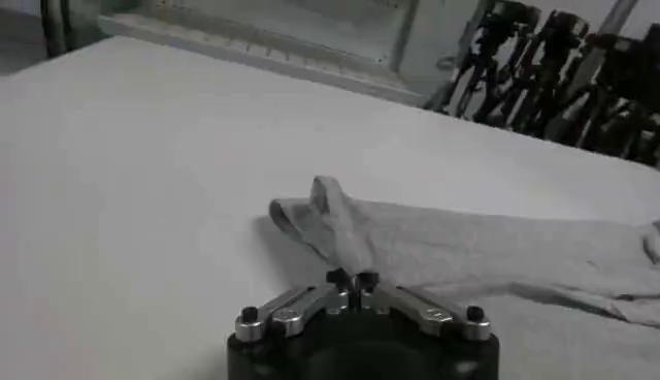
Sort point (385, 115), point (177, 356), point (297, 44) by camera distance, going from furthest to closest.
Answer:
point (297, 44) > point (385, 115) > point (177, 356)

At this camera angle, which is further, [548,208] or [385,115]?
[385,115]

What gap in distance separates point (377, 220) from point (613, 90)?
150.9cm

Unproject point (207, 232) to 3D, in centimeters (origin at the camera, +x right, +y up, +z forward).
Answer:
(-8.5, -2.6, 23.4)

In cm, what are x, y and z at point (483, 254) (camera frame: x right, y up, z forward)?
(12.9, -5.1, 28.8)

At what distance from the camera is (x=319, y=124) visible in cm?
45.8

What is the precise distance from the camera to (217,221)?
0.810ft

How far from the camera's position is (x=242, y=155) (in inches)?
13.21

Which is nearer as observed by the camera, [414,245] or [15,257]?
[15,257]

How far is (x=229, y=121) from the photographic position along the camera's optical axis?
393 millimetres

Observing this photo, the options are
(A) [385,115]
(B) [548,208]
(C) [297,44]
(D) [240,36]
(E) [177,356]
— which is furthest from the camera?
(C) [297,44]

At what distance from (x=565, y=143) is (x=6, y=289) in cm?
170.1

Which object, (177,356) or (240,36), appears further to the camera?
(240,36)

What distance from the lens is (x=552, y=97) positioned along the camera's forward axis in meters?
1.399

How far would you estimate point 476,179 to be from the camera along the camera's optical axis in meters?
0.446

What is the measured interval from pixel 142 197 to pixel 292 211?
0.109m

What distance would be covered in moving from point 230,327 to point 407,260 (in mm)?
132

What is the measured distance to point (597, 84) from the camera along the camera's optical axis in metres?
1.309

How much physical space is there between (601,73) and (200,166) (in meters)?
1.580

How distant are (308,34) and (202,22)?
14.75 inches

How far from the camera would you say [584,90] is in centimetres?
135.3

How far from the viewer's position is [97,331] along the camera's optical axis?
160 millimetres

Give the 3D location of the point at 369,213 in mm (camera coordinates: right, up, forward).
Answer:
(34, -16, 297)
